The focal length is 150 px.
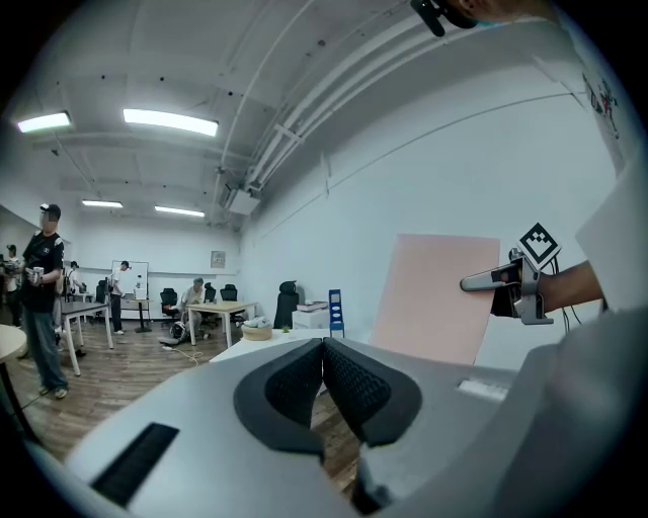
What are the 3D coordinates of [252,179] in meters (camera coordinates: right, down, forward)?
(-1.191, -1.354, 2.284)

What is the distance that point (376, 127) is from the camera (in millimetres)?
1185

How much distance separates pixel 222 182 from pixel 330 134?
266.0cm

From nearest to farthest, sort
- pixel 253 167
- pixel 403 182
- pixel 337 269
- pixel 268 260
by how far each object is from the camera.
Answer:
pixel 403 182, pixel 337 269, pixel 253 167, pixel 268 260

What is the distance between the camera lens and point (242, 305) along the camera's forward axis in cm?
276.4

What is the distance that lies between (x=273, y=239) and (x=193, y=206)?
3.299 m

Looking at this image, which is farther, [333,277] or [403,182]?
[333,277]

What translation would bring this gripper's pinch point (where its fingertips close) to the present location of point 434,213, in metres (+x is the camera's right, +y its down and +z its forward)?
(0.731, -0.355, 0.750)

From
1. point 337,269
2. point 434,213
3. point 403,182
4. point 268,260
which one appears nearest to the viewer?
point 434,213

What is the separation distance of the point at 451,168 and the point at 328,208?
1210mm

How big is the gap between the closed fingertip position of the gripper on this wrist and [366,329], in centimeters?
120.9

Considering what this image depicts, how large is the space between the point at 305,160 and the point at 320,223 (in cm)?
119.5

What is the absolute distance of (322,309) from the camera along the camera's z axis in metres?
1.542

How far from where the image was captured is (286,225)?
244.0 cm

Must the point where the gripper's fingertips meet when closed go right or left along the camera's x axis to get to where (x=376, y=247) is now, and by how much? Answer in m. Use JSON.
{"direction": "right", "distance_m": 0.423}

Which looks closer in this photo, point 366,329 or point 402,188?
point 402,188

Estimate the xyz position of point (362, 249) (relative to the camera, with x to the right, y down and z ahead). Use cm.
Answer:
(34.6, -8.7, 130.0)

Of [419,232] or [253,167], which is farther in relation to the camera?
[253,167]

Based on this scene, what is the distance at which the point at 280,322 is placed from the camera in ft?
6.165

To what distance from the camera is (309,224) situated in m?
1.934

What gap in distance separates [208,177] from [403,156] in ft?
13.089

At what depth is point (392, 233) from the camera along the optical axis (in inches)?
43.30

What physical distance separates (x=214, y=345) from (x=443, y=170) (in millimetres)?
4033

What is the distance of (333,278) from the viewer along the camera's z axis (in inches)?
61.02

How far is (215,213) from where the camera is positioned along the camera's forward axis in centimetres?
416.0

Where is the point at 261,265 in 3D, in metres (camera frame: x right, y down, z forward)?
(-1.371, 0.139, 3.283)

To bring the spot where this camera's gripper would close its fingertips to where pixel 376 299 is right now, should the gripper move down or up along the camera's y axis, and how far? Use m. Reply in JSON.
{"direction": "down", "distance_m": 0.274}
